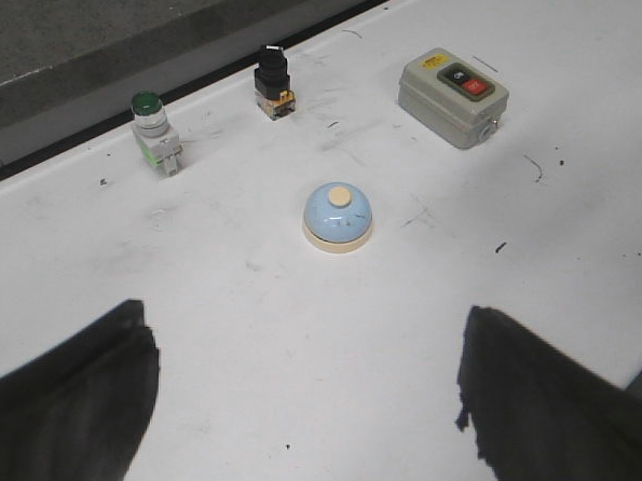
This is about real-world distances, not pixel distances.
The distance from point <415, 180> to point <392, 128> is 0.073 m.
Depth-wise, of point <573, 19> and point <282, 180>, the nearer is point <282, 180>.
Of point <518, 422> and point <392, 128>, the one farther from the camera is point <392, 128>.
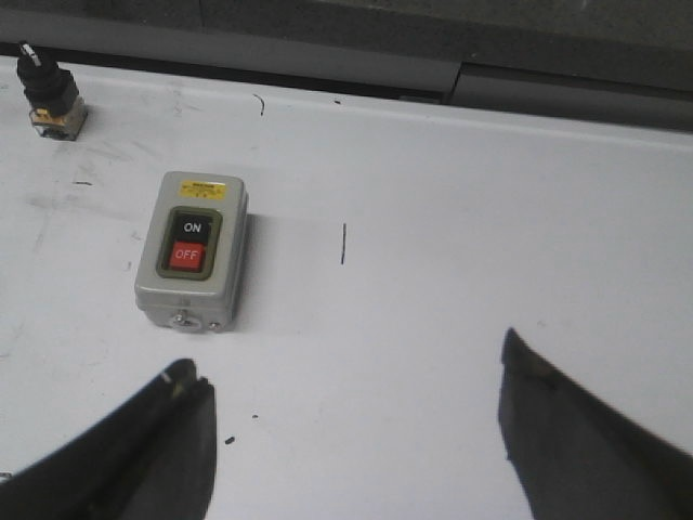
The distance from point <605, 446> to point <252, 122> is 0.431 m.
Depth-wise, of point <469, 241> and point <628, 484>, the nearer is point <628, 484>.
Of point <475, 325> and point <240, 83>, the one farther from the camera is point <240, 83>.
